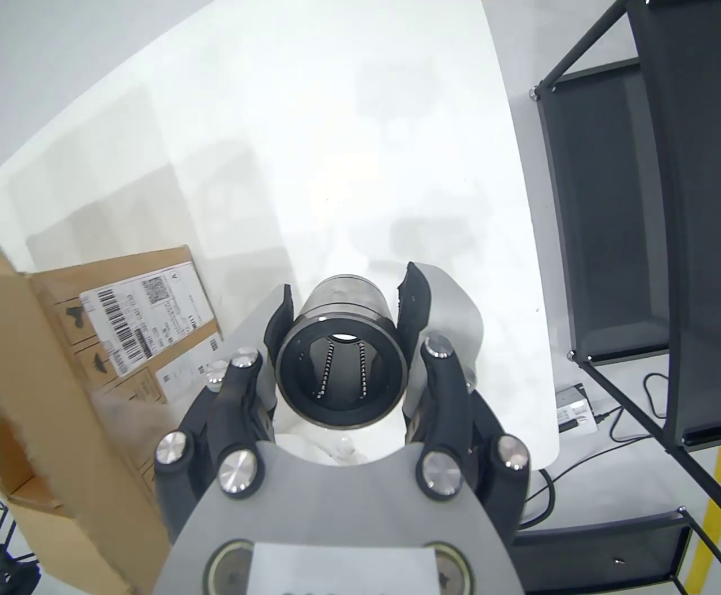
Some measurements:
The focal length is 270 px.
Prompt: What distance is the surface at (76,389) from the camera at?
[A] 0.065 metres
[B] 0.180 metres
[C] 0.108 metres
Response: [B] 0.180 metres

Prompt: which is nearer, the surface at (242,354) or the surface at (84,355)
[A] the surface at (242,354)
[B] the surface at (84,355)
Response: [A] the surface at (242,354)

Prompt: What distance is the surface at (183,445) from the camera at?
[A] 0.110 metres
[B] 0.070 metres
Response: [B] 0.070 metres

